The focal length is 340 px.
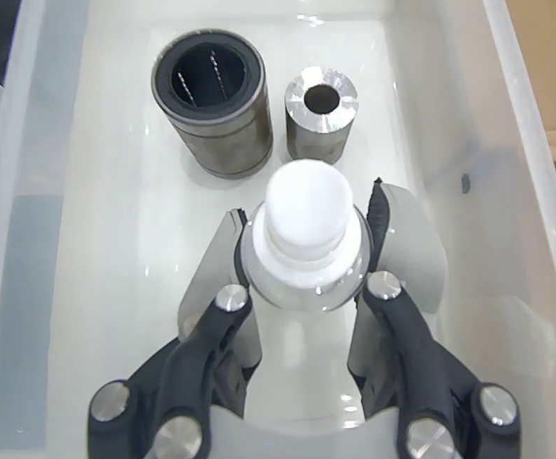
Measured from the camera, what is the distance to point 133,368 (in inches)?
7.84

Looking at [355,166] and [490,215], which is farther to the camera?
[355,166]

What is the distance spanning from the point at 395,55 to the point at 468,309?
0.178 meters

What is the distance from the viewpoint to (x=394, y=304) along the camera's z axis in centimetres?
8.2

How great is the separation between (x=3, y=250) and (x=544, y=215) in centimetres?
17.9

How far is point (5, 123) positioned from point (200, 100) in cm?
8.9

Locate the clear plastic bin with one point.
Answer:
[514, 135]

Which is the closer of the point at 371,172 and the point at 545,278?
the point at 545,278

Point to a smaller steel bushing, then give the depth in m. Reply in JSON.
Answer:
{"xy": [320, 115], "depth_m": 0.168}

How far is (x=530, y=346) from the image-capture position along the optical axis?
0.376 feet

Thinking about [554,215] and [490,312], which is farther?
[490,312]

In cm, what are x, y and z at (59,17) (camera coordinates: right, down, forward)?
(-9.5, -9.2, 14.8)

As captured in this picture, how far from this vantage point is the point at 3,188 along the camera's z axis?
0.118 metres

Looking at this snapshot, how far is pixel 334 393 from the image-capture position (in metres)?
0.191

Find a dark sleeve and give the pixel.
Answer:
(212,101)

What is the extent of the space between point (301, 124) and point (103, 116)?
0.382 ft

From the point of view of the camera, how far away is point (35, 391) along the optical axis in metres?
0.129

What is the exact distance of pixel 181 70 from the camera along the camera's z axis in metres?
0.164

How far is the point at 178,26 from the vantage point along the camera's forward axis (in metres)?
0.242

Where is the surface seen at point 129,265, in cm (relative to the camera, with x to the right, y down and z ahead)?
(-8.8, 2.1, 21.0)
